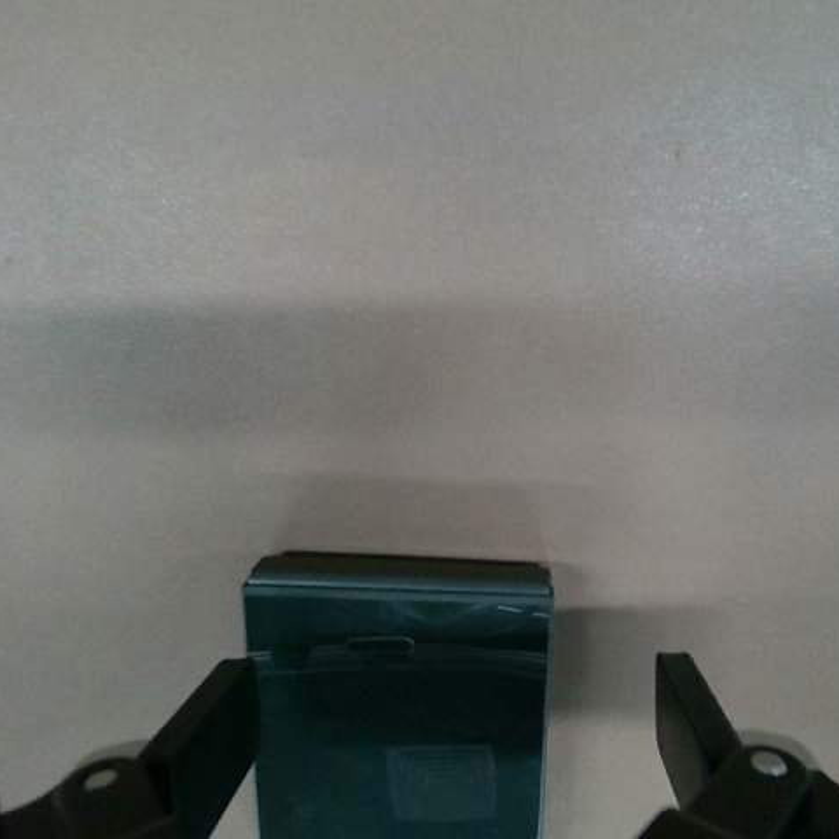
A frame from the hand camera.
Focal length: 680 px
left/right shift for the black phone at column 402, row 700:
1.1 cm to the left
